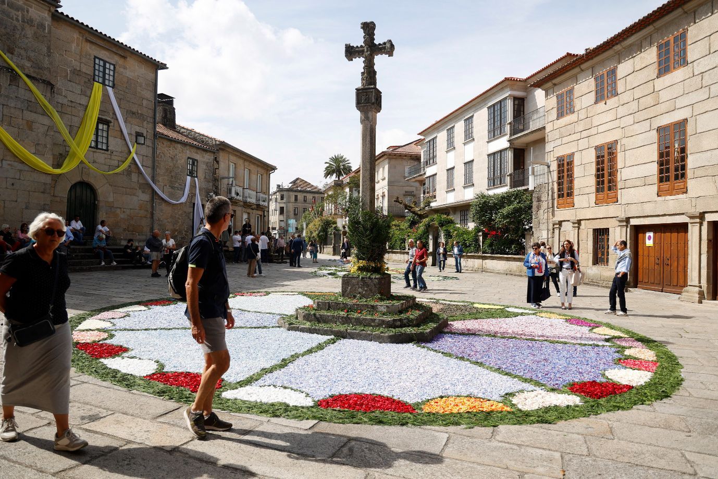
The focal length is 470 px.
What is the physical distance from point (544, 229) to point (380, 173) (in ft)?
96.8

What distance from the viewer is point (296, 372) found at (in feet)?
17.5

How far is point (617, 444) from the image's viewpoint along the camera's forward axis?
3.52m

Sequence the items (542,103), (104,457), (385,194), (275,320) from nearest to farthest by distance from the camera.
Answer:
(104,457) → (275,320) → (542,103) → (385,194)

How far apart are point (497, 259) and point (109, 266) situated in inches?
697

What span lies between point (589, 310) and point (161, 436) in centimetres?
1041

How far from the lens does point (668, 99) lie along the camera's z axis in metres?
14.6

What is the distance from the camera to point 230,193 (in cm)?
3275

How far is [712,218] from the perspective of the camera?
42.6ft

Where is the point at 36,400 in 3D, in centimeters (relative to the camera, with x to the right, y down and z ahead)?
(-225, 112, 327)

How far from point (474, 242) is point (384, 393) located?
2300cm

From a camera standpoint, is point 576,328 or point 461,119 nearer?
point 576,328

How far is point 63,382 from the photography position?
332cm

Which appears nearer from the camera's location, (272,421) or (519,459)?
(519,459)

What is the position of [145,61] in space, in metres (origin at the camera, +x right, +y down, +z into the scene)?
(-10.36, -8.61, 22.73)

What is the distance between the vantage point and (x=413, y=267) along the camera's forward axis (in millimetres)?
14938

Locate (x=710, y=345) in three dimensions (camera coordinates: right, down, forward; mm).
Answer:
(5452, 1638, 7270)

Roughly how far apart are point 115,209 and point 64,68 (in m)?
6.05

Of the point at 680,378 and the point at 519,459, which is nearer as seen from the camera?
the point at 519,459

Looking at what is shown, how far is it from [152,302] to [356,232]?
515cm

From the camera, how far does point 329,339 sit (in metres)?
7.08

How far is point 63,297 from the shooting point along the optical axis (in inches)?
135

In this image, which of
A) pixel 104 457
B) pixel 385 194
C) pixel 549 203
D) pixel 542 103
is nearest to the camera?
pixel 104 457
